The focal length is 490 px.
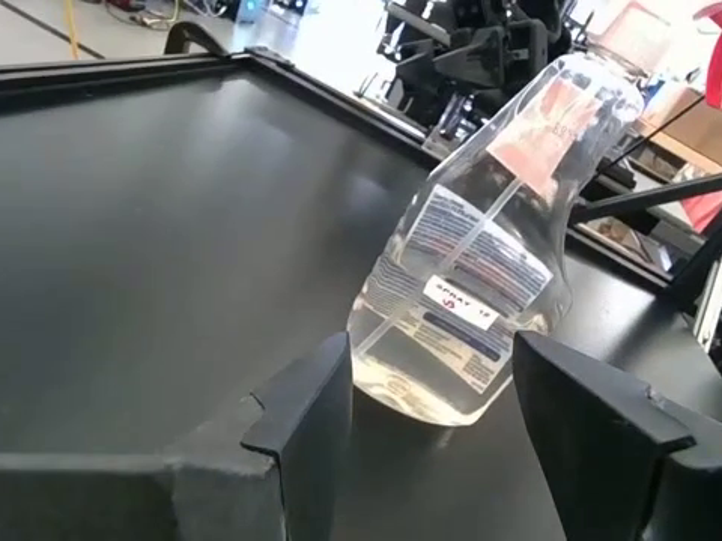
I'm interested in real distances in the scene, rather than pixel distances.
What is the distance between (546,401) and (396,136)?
2.209 feet

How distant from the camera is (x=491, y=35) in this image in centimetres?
48.6

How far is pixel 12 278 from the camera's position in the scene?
0.256m

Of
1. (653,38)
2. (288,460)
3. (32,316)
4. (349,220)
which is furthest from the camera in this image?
(349,220)

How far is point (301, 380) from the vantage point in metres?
0.079

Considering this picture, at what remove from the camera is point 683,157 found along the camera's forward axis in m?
2.114

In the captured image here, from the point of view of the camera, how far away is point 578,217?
710 mm

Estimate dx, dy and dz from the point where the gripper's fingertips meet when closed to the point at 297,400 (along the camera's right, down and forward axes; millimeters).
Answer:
(-25, -1, -36)

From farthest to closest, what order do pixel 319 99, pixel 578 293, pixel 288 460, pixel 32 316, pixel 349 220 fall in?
pixel 319 99 > pixel 578 293 > pixel 349 220 > pixel 32 316 > pixel 288 460

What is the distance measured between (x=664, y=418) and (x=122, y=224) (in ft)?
1.086

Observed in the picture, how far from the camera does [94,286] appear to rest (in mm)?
274

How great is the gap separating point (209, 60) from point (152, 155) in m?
0.312

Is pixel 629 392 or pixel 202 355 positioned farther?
pixel 202 355

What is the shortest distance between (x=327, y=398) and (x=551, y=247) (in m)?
0.190

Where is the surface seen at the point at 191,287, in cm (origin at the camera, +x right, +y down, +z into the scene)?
(-10.3, 1.1, 30.4)

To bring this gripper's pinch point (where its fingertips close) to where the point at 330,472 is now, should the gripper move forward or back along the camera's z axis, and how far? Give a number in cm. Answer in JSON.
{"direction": "back", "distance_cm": 2.2}

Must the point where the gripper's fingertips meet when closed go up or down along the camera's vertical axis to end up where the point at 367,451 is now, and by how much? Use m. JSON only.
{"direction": "down", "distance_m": 0.077}

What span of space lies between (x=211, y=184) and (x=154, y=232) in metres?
0.092

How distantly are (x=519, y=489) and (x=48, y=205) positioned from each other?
1.099ft

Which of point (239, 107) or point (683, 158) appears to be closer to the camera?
point (239, 107)

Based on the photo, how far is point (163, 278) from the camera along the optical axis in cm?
30.2

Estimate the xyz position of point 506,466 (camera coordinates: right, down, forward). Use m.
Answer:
(0.089, 0.120, 0.290)

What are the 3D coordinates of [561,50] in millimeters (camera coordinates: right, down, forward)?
(247, -270, 585)

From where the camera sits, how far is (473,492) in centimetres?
26.5

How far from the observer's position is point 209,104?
54.6 centimetres

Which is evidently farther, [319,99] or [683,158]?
[683,158]

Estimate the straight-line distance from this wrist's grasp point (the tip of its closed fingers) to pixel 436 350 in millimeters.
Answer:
158
